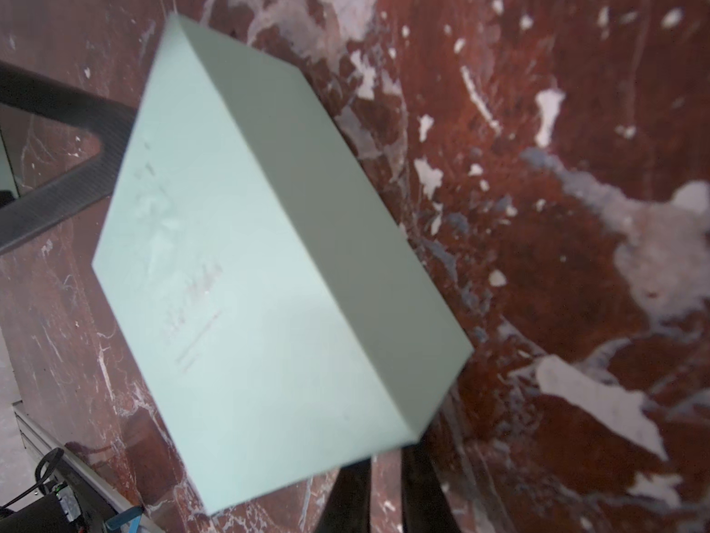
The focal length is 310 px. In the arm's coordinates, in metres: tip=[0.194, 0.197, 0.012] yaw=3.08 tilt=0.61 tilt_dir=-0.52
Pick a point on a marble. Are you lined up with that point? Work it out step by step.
Marble: at (611, 213)
Spot straight below the gripper: (395, 431)
Offset right in the picture ≈ 0.049 m
Offset up in the picture ≈ 0.066 m
Picture right, in the arm's axes = (cos(yaw), sin(yaw)) = (cos(3.08), sin(3.08)) = (-0.998, 0.062)
Picture up, in the arm's axes = (-sin(yaw), cos(yaw)) = (-0.062, -0.998)
Move = offset right * picture right + offset up * picture up = 0.049 * (-0.998, 0.062) + 0.066 * (-0.062, -0.998) = (-0.053, -0.063) m
New position = tip + move = (0.194, 0.197) + (-0.053, -0.063) = (0.141, 0.134) m
Length of the move = sqrt((-0.053)^2 + (-0.063)^2) = 0.082 m
Lined up (within 0.02 m)? 0.082 >= 0.02, so no
